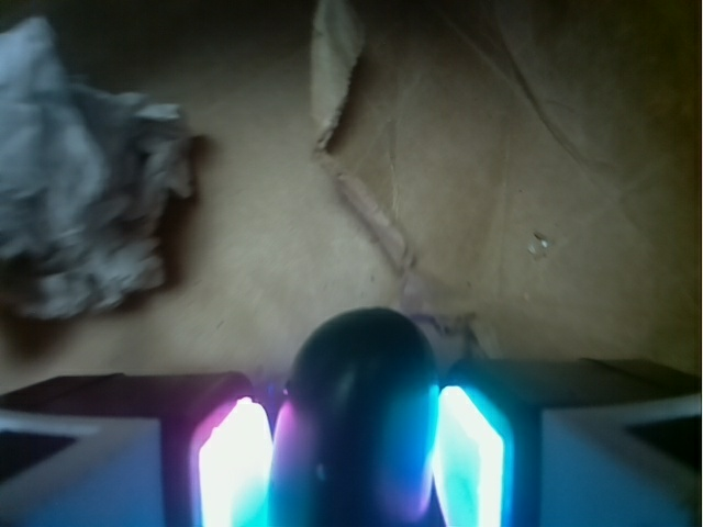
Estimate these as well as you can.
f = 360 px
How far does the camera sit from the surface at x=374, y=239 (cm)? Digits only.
7.9
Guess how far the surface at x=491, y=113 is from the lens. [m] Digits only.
0.078
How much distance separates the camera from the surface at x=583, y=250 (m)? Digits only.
0.076
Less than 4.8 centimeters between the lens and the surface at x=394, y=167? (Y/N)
N.
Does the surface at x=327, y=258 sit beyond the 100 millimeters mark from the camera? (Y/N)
N.
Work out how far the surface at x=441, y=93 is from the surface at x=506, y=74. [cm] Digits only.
1.6
